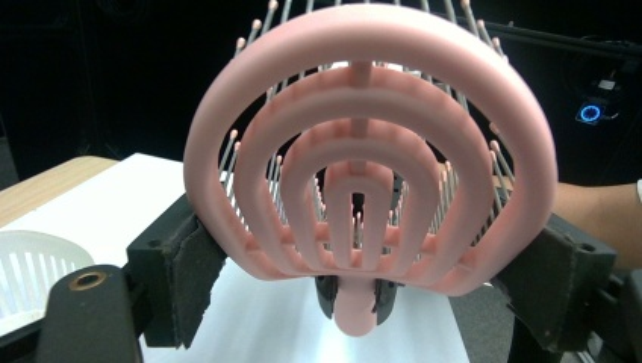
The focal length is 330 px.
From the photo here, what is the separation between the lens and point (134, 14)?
126.2 centimetres

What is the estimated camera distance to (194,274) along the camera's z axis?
7.6 cm

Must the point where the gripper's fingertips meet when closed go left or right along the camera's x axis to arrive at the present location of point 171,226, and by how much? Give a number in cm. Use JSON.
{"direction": "left", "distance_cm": 4.3}

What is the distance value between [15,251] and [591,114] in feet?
5.145

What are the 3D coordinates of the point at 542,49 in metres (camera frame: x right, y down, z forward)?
(0.754, -0.452, 1.109)

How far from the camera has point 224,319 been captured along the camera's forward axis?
0.303 m

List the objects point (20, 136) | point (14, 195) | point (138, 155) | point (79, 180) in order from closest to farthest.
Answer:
point (14, 195), point (79, 180), point (138, 155), point (20, 136)

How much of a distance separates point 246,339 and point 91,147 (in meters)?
1.439

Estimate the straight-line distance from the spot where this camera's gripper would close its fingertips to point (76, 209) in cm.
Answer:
43.6

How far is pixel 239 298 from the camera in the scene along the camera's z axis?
0.328m

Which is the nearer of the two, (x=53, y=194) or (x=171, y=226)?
(x=171, y=226)

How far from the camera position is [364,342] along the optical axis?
305mm

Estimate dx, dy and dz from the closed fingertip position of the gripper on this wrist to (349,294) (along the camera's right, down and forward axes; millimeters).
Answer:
(3, 44, 36)

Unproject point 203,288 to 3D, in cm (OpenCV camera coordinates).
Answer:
(-2.9, 2.7, 8.2)

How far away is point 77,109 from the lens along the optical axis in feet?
4.263

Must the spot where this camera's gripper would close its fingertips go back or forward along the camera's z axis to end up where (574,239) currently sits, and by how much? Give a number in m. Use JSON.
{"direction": "back", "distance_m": 0.047}

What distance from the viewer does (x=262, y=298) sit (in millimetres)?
333

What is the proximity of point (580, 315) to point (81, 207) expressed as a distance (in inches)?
19.76

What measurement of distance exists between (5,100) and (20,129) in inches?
4.41

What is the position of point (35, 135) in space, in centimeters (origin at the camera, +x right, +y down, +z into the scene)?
(-113.9, -18.6, 130.0)

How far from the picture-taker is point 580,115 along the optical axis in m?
1.199

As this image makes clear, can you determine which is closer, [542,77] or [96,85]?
[542,77]

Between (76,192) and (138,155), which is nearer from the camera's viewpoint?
(76,192)

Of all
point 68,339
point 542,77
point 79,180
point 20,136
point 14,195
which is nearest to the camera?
point 68,339

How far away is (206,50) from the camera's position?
129.4 cm

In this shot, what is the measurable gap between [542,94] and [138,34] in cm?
155.0

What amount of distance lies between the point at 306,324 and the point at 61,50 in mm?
1442
